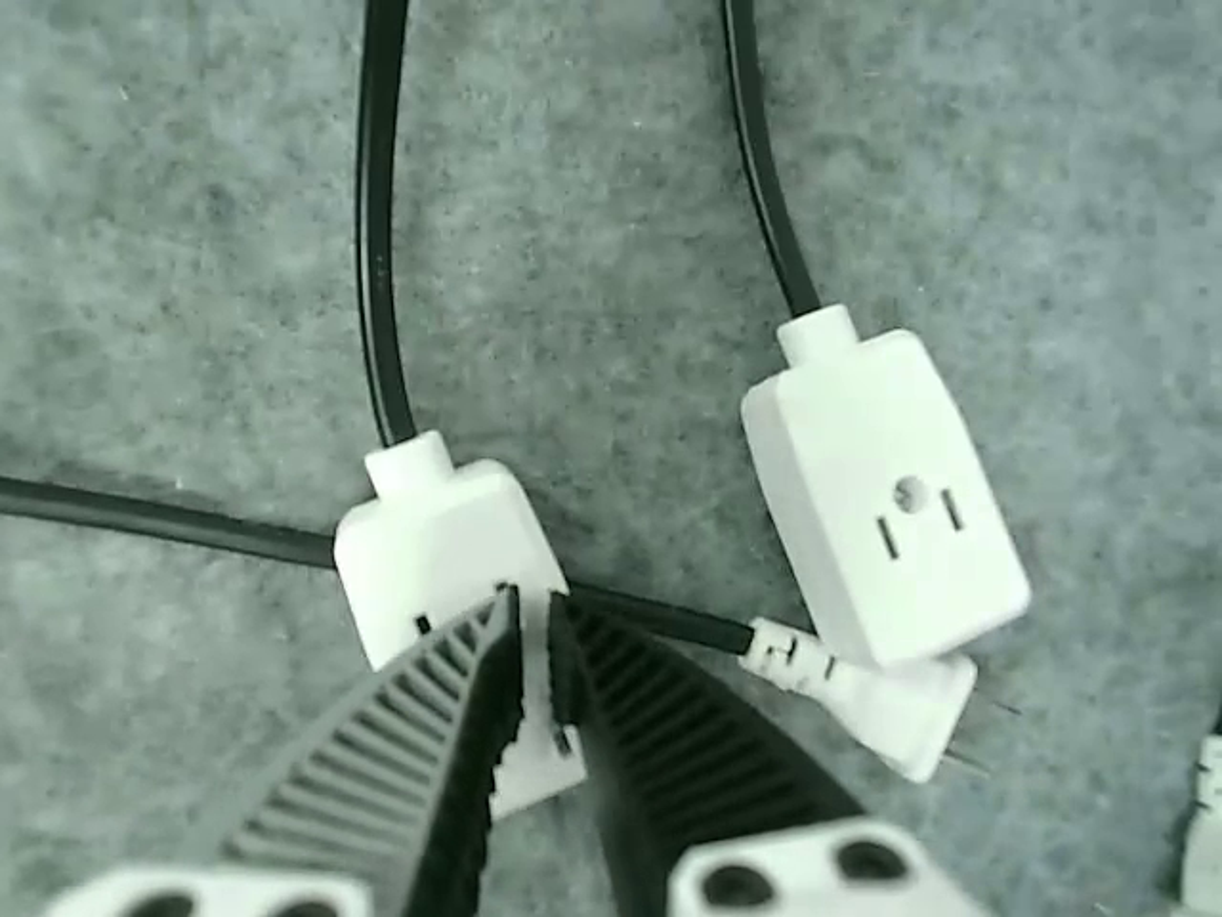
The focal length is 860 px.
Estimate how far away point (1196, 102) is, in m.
0.162
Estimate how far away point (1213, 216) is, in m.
0.165
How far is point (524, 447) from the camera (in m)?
0.142
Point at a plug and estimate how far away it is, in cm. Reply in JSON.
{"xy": [898, 543], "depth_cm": 13.3}
